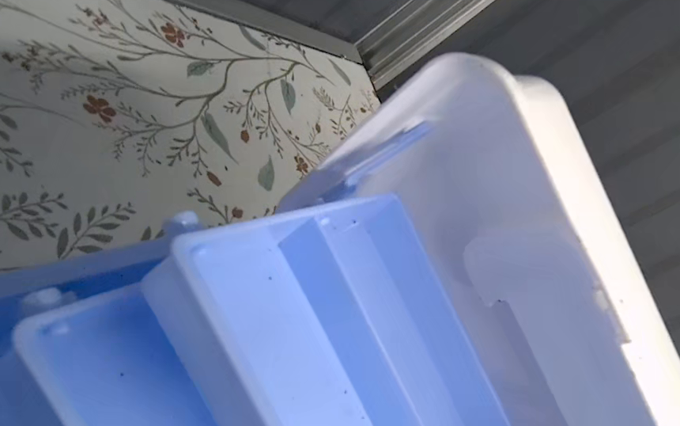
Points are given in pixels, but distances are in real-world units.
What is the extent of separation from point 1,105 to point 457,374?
0.243 metres

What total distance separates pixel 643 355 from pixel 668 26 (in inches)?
16.83

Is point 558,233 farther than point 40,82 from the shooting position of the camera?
No

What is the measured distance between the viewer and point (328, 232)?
18.6 centimetres

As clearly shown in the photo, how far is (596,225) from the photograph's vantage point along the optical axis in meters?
0.180

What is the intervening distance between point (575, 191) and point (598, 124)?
39.4cm

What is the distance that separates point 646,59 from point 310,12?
1.093 ft

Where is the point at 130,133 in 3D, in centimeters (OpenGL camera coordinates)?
(-10.8, 3.8, -35.8)

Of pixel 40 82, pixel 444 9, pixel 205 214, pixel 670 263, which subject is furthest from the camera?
pixel 444 9

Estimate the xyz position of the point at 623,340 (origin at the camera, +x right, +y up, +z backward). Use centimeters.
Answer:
(10.1, -4.2, -17.1)

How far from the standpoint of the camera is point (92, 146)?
0.337 metres

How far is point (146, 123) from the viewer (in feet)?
1.214

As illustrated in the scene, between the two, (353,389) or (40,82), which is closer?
(353,389)

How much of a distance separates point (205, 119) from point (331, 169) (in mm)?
211

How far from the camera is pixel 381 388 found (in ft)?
0.568

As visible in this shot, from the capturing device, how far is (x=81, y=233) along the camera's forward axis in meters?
0.308

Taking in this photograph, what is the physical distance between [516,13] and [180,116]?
0.367 m

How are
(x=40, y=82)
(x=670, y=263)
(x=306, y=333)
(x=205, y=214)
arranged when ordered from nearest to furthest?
1. (x=306, y=333)
2. (x=40, y=82)
3. (x=205, y=214)
4. (x=670, y=263)

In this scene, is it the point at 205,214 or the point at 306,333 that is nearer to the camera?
the point at 306,333

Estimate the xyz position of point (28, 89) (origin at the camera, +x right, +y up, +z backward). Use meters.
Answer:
(-0.141, 0.052, -0.329)

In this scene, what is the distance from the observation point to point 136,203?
1.105 ft

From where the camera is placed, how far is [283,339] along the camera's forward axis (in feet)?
0.525

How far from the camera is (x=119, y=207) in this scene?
1.080ft
